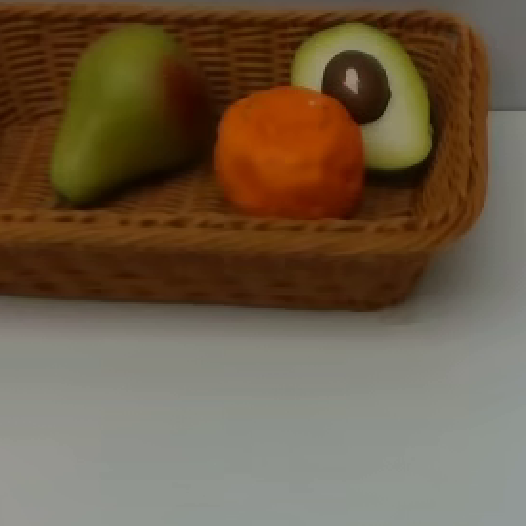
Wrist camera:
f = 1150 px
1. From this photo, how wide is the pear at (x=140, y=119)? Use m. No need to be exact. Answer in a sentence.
The width across the pear at (x=140, y=119) works out to 0.08 metres.
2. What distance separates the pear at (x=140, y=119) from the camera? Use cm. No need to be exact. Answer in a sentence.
The distance between the lens and the pear at (x=140, y=119) is 57 centimetres.
